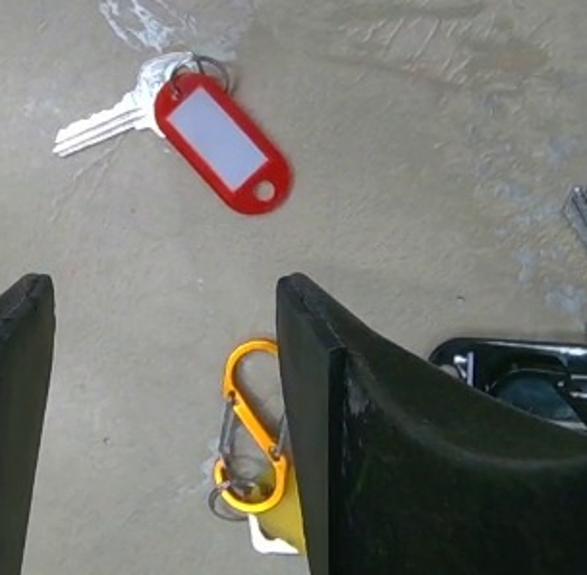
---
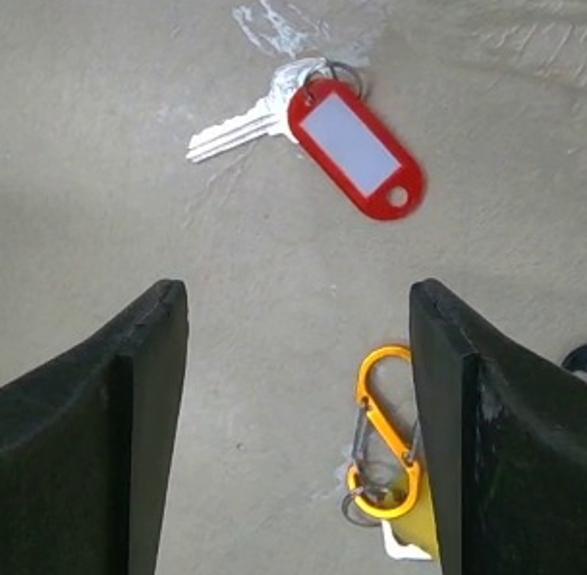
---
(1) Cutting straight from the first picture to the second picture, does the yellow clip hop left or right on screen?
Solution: Right.
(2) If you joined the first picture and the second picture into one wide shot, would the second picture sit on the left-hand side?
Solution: Yes.
